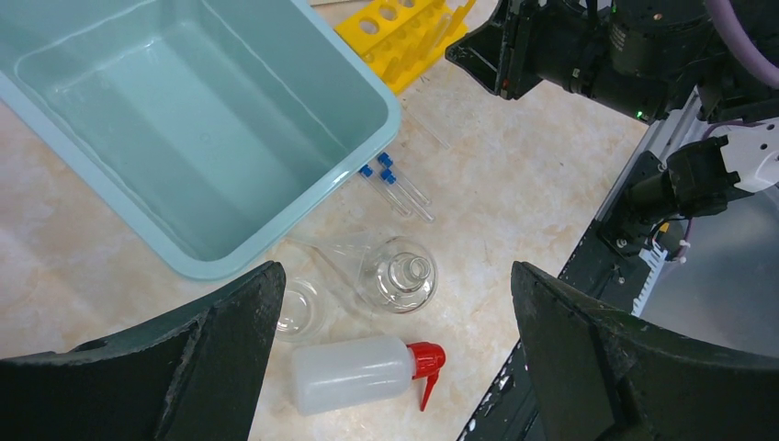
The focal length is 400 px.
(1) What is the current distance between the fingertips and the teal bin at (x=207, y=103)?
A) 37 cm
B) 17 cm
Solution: A)
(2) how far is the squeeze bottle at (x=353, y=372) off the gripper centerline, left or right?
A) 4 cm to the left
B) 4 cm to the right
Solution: A)
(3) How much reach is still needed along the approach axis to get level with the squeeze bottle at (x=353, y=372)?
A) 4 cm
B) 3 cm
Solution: A)
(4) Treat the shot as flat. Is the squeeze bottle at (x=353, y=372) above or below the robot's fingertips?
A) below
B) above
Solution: A)
